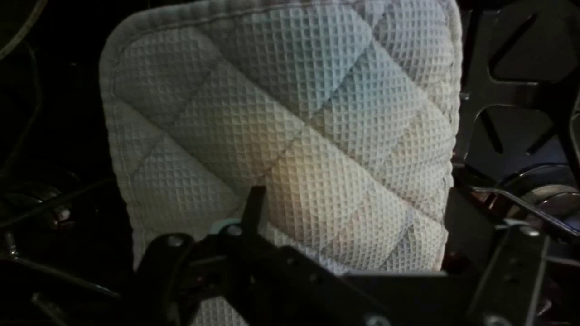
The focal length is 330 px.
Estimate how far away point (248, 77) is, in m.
0.148
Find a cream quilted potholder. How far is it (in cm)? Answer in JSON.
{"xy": [288, 95], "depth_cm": 15.1}
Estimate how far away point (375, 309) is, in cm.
7.2
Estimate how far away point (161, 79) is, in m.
0.150
